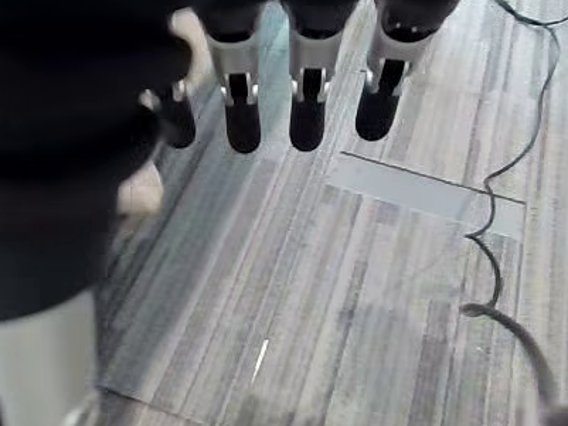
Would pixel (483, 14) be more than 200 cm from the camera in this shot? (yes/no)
No.

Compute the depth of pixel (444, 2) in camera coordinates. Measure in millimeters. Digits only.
90

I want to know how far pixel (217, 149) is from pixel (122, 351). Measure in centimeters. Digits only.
37.2

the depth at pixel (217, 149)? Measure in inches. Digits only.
31.4

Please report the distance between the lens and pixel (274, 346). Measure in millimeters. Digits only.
606

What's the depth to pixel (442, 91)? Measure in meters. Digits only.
0.867

